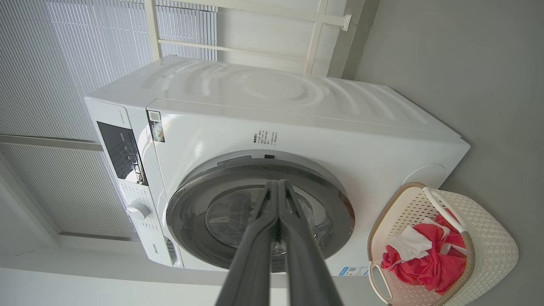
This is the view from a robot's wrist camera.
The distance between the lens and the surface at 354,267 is 72.0 cm.
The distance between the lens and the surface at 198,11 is 105.7 cm.
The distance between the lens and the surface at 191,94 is 48.0 cm.
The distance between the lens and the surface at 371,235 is 57.4 cm.
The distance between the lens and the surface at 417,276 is 43.5 cm.
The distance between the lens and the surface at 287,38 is 113.5 cm.
